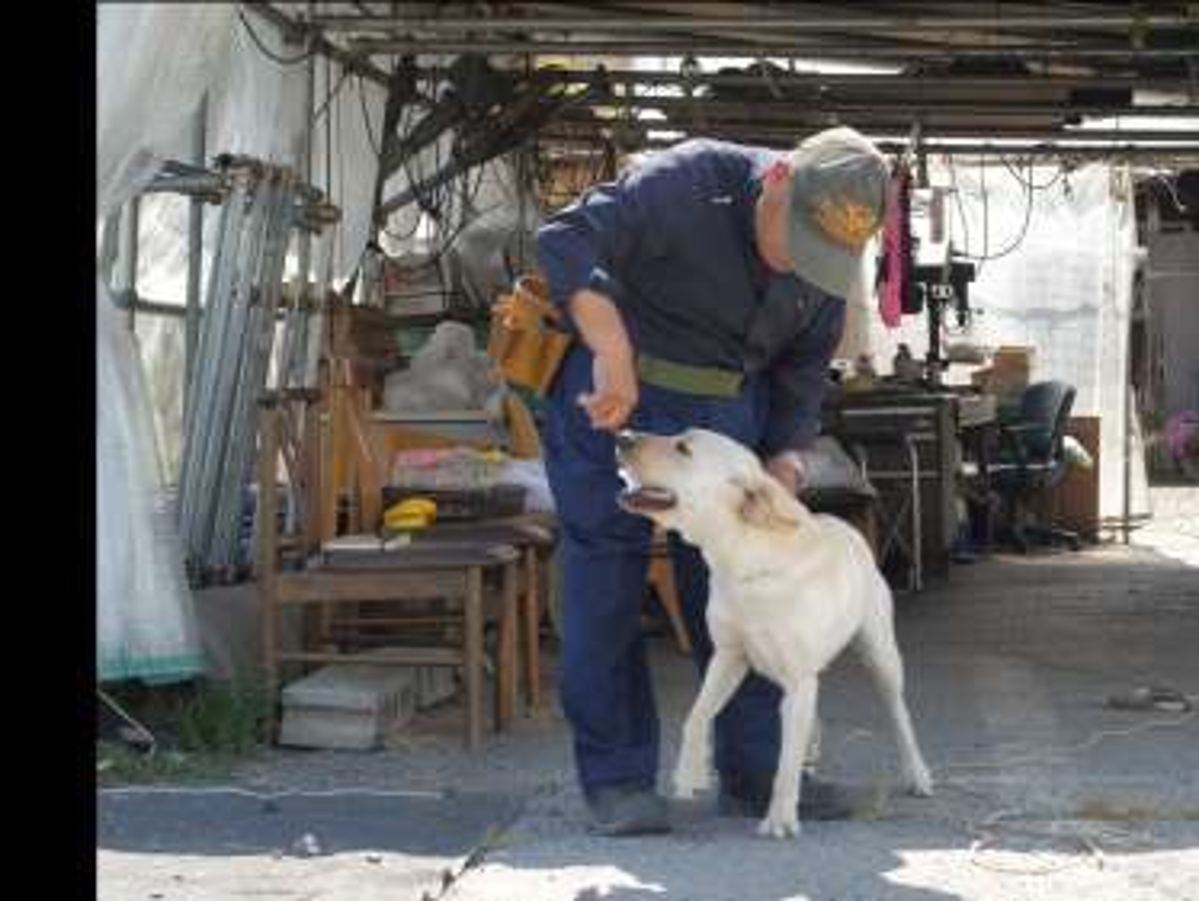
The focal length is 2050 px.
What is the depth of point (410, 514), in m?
6.910
